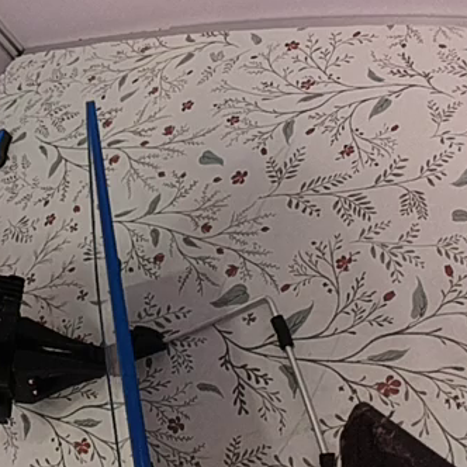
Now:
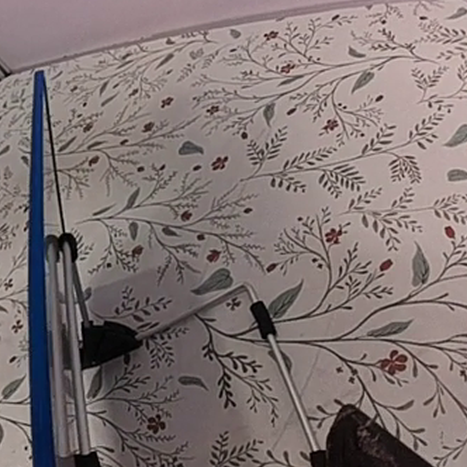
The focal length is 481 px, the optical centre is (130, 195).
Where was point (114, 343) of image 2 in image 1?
[141, 346]
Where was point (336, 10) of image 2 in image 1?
[358, 26]
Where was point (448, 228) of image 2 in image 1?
[447, 267]
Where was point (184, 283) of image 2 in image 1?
[204, 295]
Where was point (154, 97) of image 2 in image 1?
[174, 99]
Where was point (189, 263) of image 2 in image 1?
[208, 276]
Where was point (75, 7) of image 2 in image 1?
out of view
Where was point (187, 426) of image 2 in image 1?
[204, 429]
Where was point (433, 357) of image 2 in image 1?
[423, 385]
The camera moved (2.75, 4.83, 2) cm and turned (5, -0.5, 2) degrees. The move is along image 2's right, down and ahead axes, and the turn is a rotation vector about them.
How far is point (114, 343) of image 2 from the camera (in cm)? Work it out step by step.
In image 1: (141, 346)
Lens distortion: too large to triangulate
Depth by eye ≈ 35.3 cm
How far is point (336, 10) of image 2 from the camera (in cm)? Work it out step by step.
In image 1: (358, 26)
Lens distortion: too large to triangulate
Depth by eye ≈ 48.2 cm
